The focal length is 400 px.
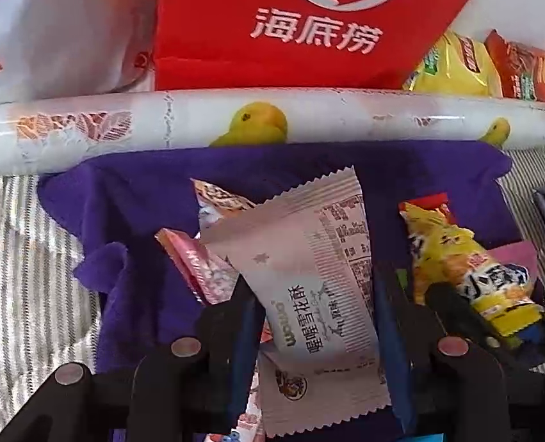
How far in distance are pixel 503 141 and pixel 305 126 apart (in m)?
0.23

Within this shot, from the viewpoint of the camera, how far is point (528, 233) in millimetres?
358

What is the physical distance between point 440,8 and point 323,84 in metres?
0.12

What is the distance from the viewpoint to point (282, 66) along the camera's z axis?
284mm

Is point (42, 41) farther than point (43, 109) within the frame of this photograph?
No

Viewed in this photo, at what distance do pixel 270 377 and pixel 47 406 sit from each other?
6.2 cm

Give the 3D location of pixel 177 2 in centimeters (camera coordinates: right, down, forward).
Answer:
(-6.3, -13.3, 21.3)

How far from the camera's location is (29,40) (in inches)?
6.98

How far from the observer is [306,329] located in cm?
10.6

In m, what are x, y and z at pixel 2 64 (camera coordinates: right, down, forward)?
(-0.164, -0.085, 0.179)

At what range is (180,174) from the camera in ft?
0.83

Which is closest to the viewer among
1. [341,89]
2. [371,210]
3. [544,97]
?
[341,89]

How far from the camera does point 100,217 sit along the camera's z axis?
21.4 centimetres

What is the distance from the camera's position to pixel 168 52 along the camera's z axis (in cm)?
25.3

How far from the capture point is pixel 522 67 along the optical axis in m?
0.41

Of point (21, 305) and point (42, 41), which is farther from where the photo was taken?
point (21, 305)

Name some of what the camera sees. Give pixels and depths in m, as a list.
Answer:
- pale pink snack packet [308,277]: 0.107 m

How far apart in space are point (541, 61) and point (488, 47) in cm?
8.5
